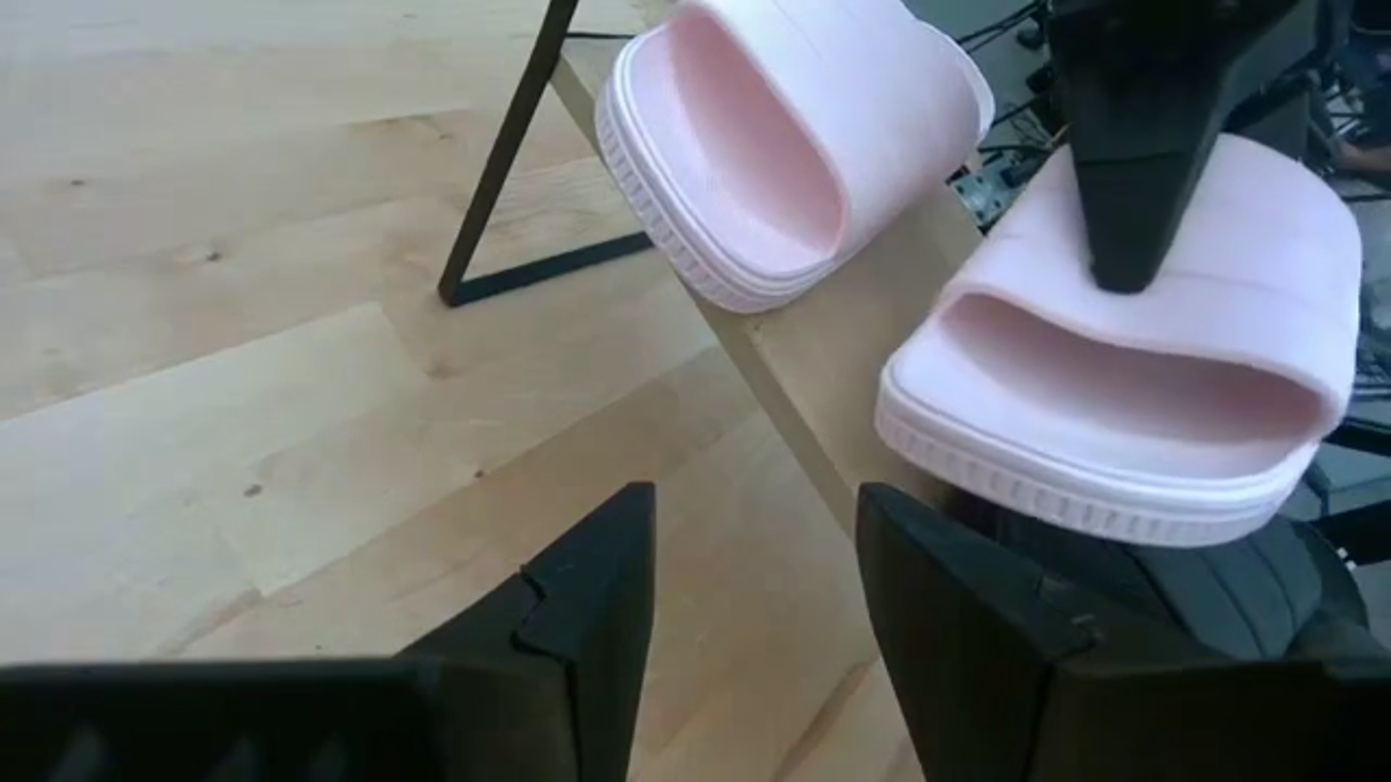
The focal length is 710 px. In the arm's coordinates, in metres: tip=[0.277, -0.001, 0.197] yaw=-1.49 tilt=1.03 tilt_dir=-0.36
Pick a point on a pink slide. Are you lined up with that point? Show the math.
Pink slide: pixel (1126, 413)
Going straight down, the gripper lands at: (402, 687)
Offset right in the image ≈ 0.112 m
Offset up in the image ≈ 0.050 m
Image right, in the arm's axes = (cos(yaw), sin(yaw)) = (cos(-1.49), sin(-1.49)) = (0.081, -0.997)
Image up, in the arm's axes = (-sin(yaw), cos(yaw)) = (0.997, 0.081)
Move = offset right × image right + offset up × image up = 0.112 × (0.081, -0.997) + 0.050 × (0.997, 0.081) = (0.059, -0.108) m
Target = tip + move = (0.277, -0.001) + (0.059, -0.108) = (0.336, -0.109) m
Length of the move = √(0.059² + (-0.108)²) = 0.123 m
Lined up (within 0.02 m)? 0.123 ≥ 0.02, so no
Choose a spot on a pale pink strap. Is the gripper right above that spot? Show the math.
Pale pink strap: pixel (1248, 303)
Going straight down, the gripper lands at: (402, 687)
Offset right in the image ≈ 0.112 m
Offset up in the image ≈ 0.064 m
Image right, in the arm's axes = (cos(yaw), sin(yaw)) = (cos(-1.49), sin(-1.49)) = (0.081, -0.997)
Image up, in the arm's axes = (-sin(yaw), cos(yaw)) = (0.997, 0.081)
Move = offset right × image right + offset up × image up = 0.112 × (0.081, -0.997) + 0.064 × (0.997, 0.081) = (0.073, -0.106) m
Target = tip + move = (0.277, -0.001) + (0.073, -0.106) = (0.350, -0.107) m
Length of the move = √(0.073² + (-0.106)²) = 0.129 m
Lined up (within 0.02 m)? 0.129 ≥ 0.02, so no
